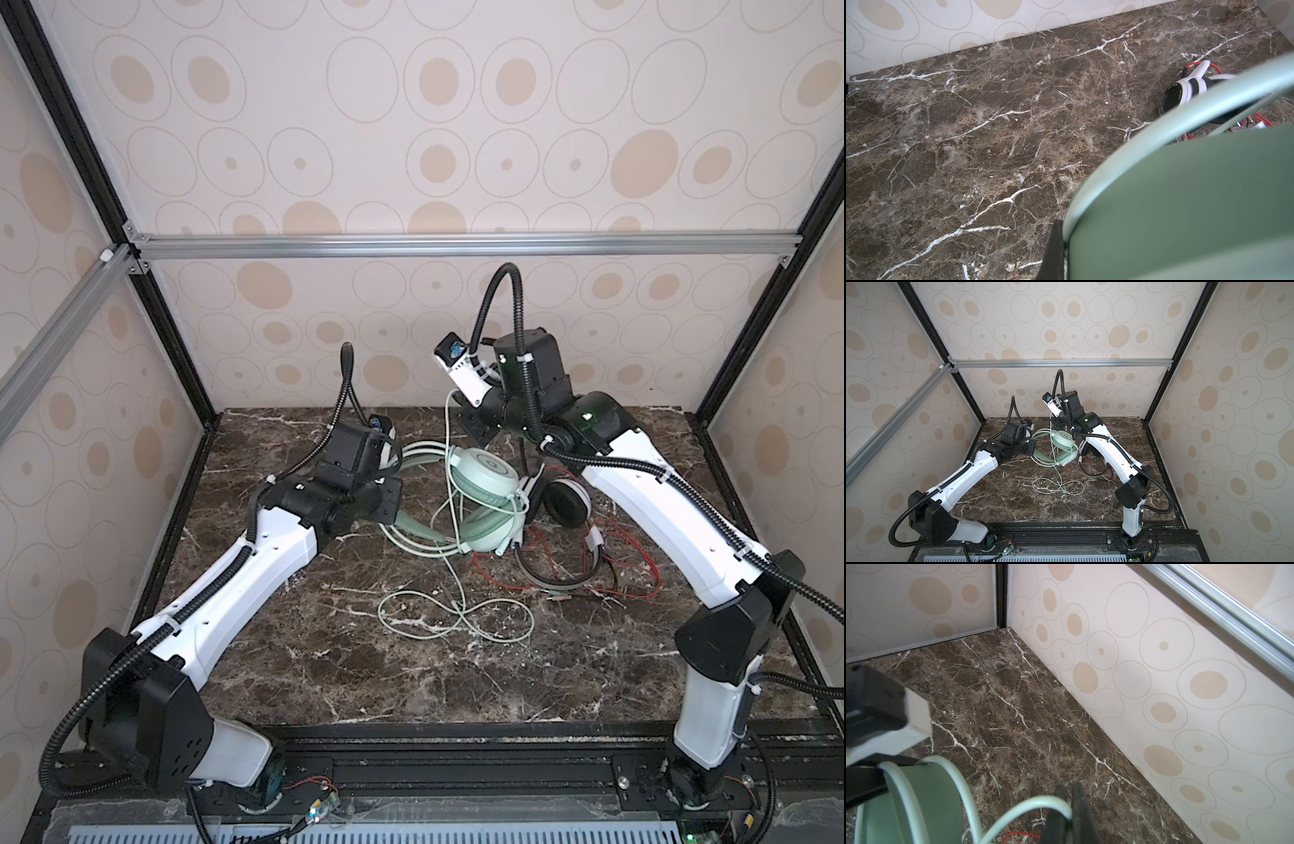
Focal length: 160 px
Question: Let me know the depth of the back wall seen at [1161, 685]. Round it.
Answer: 38 cm

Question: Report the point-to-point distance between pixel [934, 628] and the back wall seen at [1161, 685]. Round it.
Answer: 73 cm

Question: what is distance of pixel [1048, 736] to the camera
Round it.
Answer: 48 cm

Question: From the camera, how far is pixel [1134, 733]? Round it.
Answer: 50 cm

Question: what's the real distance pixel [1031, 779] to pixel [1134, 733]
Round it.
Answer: 33 cm

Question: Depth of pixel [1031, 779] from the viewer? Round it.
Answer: 41 cm

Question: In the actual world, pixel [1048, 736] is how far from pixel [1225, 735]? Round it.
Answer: 42 cm

